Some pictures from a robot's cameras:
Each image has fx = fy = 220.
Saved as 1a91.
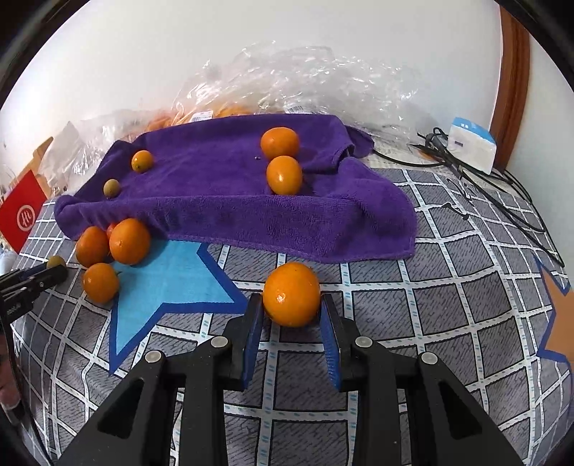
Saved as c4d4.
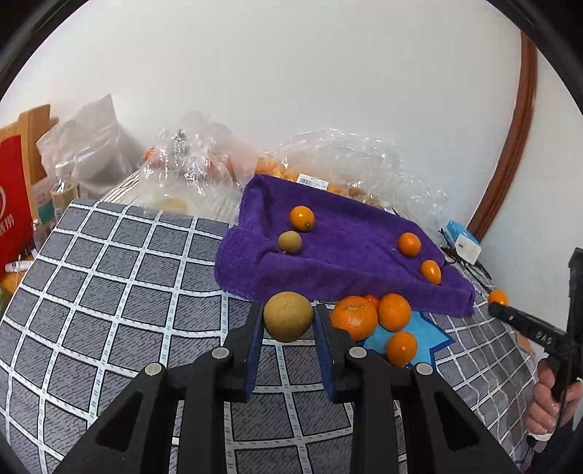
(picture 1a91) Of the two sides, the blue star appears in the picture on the left.
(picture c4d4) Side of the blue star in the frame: right.
